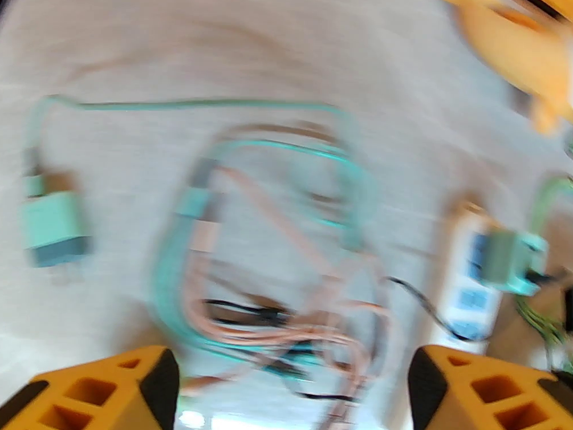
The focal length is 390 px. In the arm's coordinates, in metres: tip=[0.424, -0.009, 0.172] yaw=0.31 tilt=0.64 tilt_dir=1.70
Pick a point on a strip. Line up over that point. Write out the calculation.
Strip: pixel (469, 287)
Going straight down, the gripper lands at: (231, 274)
Offset right in the image ~ 0.169 m
Offset up in the image ~ -0.017 m
Image right, in the arm's axes = (cos(yaw), sin(yaw)) = (cos(0.31), sin(0.31)) = (0.952, 0.305)
Image up, in the arm's axes = (-sin(yaw), cos(yaw)) = (-0.305, 0.952)
Move = offset right * image right + offset up * image up = 0.169 * (0.952, 0.305) + (-0.017) * (-0.305, 0.952) = (0.166, 0.035) m
New position = tip + move = (0.424, -0.009) + (0.166, 0.035) = (0.590, 0.026) m
Length of the move = sqrt(0.166**2 + 0.035**2) = 0.170 m
Lined up already (within 0.02 m)? 0.170 >= 0.02, so no
